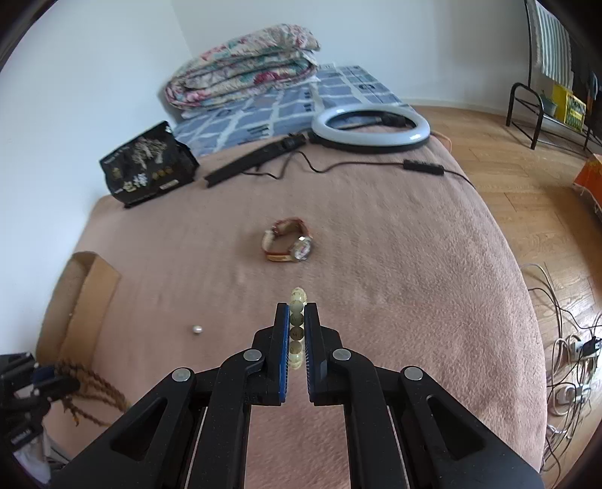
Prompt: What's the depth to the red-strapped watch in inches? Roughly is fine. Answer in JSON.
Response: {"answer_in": 10}

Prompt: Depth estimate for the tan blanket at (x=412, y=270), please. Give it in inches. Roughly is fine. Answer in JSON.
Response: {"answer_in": 9}

